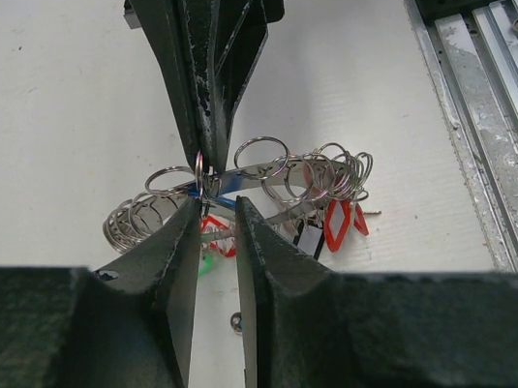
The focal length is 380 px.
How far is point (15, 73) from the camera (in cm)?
47.7
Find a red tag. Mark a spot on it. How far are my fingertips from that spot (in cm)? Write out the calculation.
Where the fingertips would meet: at (219, 205), depth ≈ 14.9 cm
Red tag: at (338, 221), depth ≈ 29.1 cm
Ahead = object depth - fingertip depth = 29.1 - 14.9 = 14.2 cm
Right of the fingertips ≈ 9.1 cm
Down from the fingertips ≈ 2.9 cm
Straight-line distance = √(ahead² + right² + down²) = √(14.2² + 9.1² + 2.9²) = 17.1 cm
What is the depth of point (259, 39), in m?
0.175
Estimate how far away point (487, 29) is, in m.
0.318
